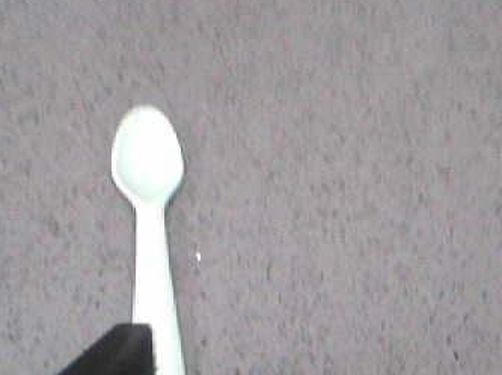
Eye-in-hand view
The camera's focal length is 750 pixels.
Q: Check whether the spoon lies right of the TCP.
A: No
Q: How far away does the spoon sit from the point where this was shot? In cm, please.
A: 35.2 cm from the camera.
